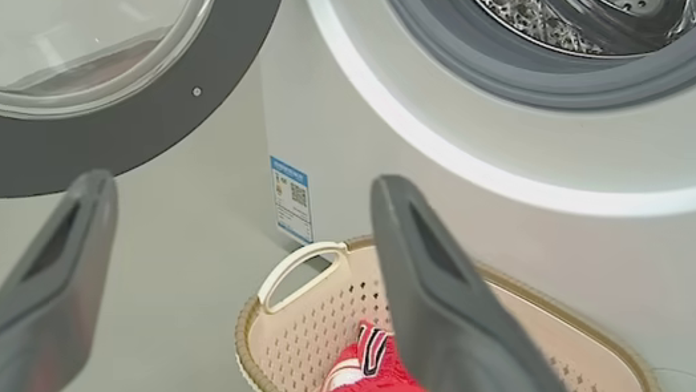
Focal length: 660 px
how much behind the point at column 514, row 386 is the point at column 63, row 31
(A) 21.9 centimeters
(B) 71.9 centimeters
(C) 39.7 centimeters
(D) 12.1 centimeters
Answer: C
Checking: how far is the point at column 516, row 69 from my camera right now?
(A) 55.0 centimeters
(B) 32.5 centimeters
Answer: A
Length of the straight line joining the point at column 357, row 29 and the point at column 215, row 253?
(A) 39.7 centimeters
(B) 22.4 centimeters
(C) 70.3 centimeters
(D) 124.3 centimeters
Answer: A
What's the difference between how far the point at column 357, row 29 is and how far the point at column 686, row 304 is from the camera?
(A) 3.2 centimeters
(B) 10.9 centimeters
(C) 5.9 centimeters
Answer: B
